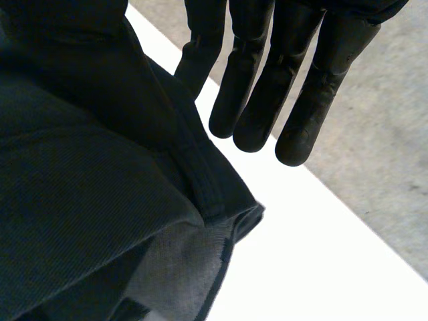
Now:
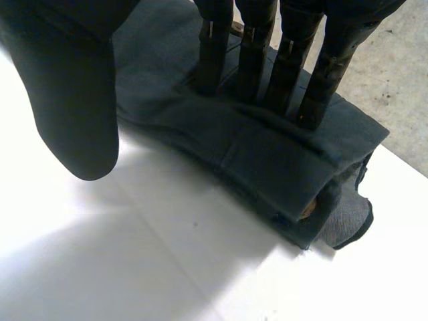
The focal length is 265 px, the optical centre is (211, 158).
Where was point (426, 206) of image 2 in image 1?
[339, 235]
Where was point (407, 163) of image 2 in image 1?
[329, 189]
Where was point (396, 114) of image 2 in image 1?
[322, 142]
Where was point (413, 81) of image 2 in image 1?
[337, 112]
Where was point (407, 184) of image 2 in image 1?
[325, 212]
